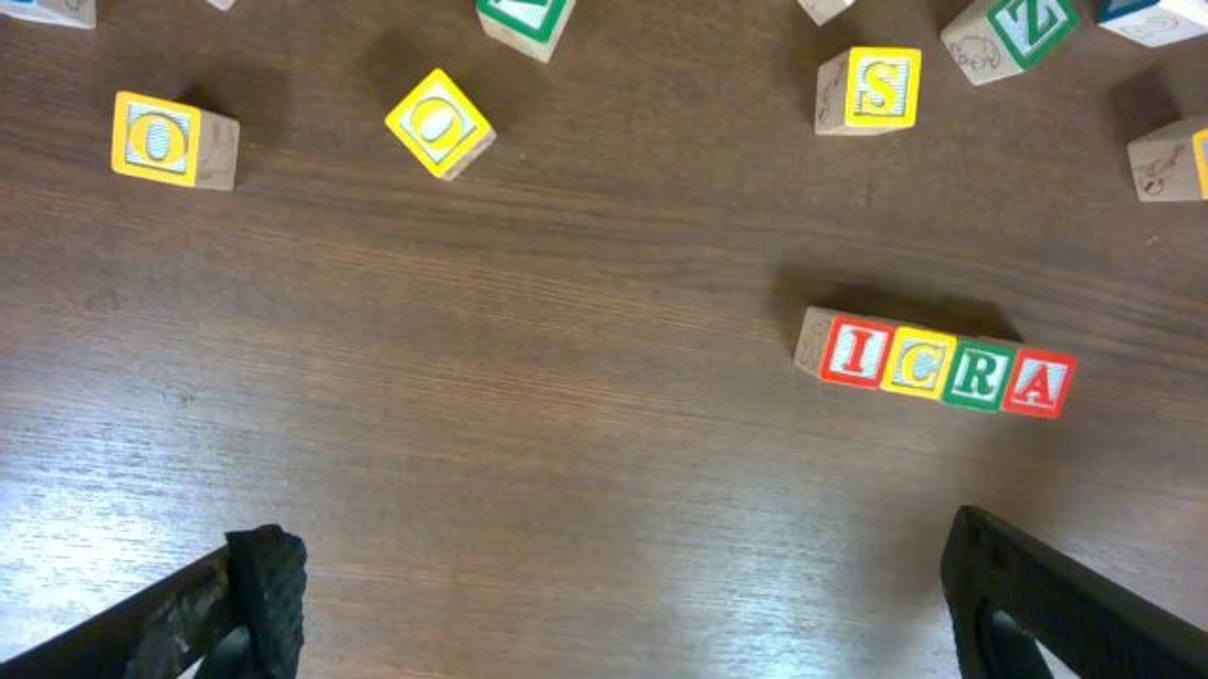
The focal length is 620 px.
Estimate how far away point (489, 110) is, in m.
0.267
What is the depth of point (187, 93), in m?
0.255
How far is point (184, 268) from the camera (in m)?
0.269
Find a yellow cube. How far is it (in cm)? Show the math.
Location: (925, 349)
Opposite edges: (911, 395), (928, 331)
Size in pixels = √((928 − 911)² + (395 − 331)²) = 66 px
Actual size ≈ 3.0 cm
Distance from the camera = focal length × actual size / size in pixels = 620 × 3.0 / 66 = 28.2 cm
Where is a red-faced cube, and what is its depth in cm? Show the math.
Location: (1039, 389)
Opposite edges: (1030, 416), (1049, 353)
Size in pixels = √((1049 − 1030)² + (416 − 353)²) = 66 px
Actual size ≈ 3.1 cm
Distance from the camera = focal length × actual size / size in pixels = 620 × 3.1 / 66 = 29.1 cm
